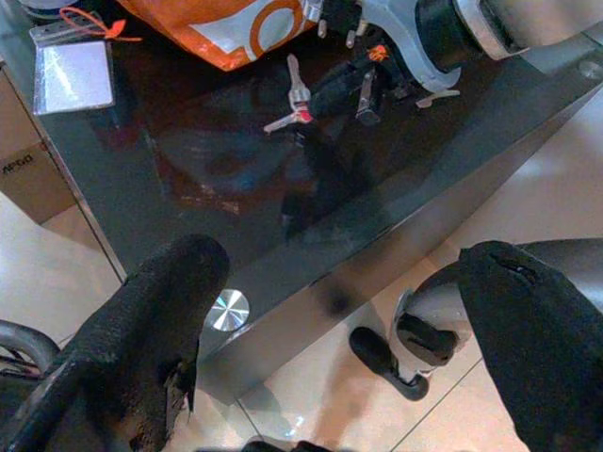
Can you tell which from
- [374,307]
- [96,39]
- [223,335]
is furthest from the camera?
[374,307]

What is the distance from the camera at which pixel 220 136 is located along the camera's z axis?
323mm

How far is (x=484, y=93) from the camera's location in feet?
1.246

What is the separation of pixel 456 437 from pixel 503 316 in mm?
812

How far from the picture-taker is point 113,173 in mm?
298

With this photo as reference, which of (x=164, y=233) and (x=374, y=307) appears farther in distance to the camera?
(x=374, y=307)

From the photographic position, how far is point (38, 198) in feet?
2.835

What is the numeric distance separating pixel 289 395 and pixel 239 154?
1.908 feet

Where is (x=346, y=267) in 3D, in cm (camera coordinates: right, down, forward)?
(3.5, 3.1, 31.1)

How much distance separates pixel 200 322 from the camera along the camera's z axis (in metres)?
0.088

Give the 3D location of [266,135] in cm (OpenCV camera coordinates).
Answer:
(-3.1, -8.1, 32.8)

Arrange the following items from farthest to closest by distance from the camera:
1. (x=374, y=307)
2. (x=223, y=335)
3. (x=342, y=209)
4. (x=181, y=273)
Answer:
(x=374, y=307) → (x=342, y=209) → (x=223, y=335) → (x=181, y=273)

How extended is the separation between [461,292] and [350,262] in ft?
0.653

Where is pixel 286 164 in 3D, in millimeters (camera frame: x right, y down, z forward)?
(-13, -54, 318)

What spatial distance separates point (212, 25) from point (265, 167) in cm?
12.8

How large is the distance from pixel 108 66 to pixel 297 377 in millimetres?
634

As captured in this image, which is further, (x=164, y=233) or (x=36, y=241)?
(x=36, y=241)

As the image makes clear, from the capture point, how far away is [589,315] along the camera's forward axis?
0.222 ft

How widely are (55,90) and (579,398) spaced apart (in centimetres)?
39.7

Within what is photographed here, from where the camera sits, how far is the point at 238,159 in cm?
31.5

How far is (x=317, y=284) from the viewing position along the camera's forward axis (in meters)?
0.291

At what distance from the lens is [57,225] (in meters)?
0.919
